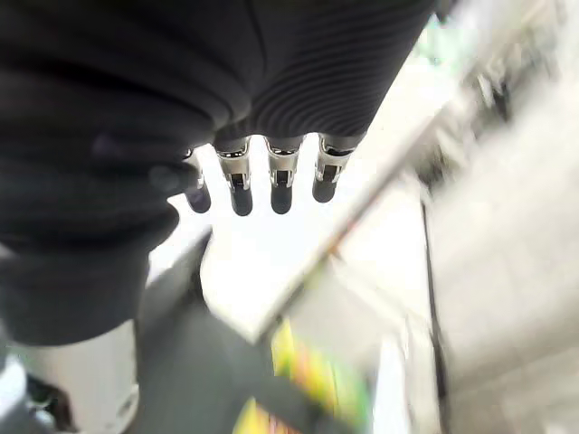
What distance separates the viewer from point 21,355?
7.6 cm

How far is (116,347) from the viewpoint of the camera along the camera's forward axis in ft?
0.279

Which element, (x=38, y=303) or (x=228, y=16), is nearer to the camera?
(x=228, y=16)

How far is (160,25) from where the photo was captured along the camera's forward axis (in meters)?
0.040

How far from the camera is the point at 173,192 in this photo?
6.4 cm

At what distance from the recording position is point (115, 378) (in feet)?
0.307

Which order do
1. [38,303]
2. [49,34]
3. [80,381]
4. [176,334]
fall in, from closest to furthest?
[49,34]
[38,303]
[80,381]
[176,334]

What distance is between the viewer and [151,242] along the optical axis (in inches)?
2.77

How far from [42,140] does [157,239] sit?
3.1cm

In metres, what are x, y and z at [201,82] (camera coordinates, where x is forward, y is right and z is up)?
(0.051, -0.013, 0.027)

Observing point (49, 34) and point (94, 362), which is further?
point (94, 362)

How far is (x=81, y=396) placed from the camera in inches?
3.68

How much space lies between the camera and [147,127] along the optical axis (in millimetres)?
51

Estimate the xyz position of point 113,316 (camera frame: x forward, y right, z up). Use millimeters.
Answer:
(78, -44, -23)

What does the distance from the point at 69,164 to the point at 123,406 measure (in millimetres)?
98

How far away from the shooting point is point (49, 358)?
7.6cm

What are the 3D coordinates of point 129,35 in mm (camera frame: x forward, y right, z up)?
(40, -20, 27)

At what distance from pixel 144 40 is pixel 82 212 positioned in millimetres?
33

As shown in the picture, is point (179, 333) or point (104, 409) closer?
point (104, 409)

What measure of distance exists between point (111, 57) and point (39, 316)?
63 mm

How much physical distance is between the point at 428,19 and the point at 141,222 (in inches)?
2.76

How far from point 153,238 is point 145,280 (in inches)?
0.83

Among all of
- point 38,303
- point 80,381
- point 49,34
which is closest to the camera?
point 49,34
